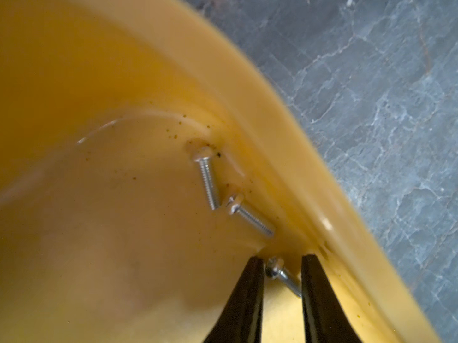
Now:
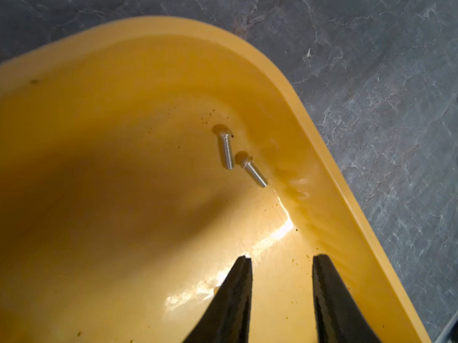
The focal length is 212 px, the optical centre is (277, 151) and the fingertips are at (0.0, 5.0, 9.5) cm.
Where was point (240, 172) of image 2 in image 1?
[229, 217]
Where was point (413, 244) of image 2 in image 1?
out of view
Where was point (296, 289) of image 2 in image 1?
out of view
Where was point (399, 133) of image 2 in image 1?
out of view
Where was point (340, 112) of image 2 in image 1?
[404, 101]
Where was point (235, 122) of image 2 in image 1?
[219, 133]
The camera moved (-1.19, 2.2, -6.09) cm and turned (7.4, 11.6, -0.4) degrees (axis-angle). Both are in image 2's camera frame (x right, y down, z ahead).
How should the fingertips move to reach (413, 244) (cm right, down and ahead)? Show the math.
In image 1: out of view, so can't triangulate
Depth by eye: about 21.3 cm
Right of the camera: about 13.7 cm
Down from the camera: about 8.8 cm
Offset = (right, down, depth) - fingertips = (13.7, 8.8, 21.3) - (0.0, 5.0, 9.5) = (13.7, 3.8, 11.8) cm
Between the fingers? no
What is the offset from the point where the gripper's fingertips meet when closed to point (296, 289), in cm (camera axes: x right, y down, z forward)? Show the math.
In image 1: out of view, so can't triangulate
Depth by eye: about 16.0 cm
Right of the camera: about 1.5 cm
Down from the camera: about 9.8 cm
Offset = (right, down, depth) - fingertips = (1.5, 9.8, 16.0) - (0.0, 5.0, 9.5) = (1.5, 4.8, 6.5) cm
Between the fingers? no
